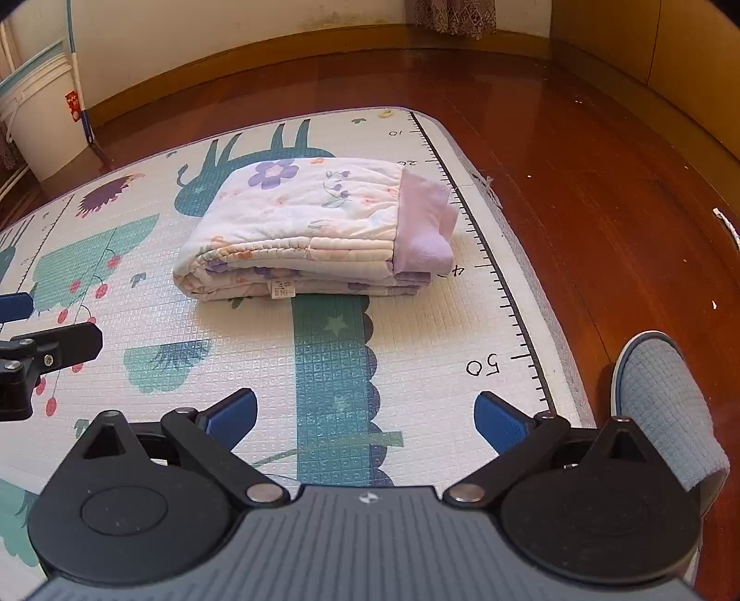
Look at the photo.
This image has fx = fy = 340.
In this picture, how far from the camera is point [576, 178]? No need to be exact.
0.42 m
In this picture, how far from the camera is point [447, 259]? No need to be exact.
0.26 m
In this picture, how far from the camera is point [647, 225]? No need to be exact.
0.36 m
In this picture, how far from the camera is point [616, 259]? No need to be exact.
0.33 m
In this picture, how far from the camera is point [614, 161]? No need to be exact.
0.46 m
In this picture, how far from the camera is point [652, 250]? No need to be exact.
0.33 m
